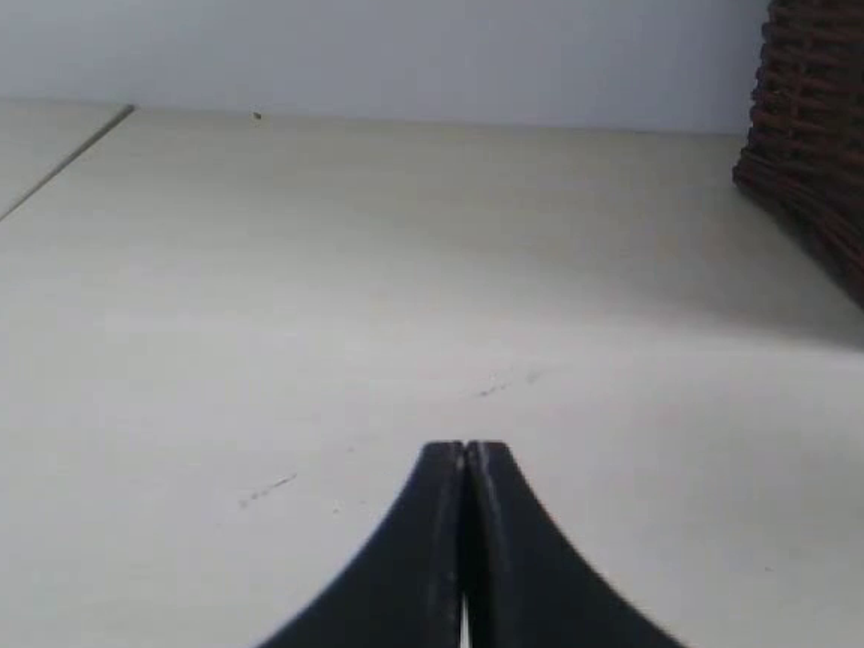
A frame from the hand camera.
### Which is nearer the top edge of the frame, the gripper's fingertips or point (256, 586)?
the gripper's fingertips

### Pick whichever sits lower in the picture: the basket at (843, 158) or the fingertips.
the fingertips

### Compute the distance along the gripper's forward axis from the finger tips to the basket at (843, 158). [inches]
13.7

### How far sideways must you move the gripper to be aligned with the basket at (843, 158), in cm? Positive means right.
22.8

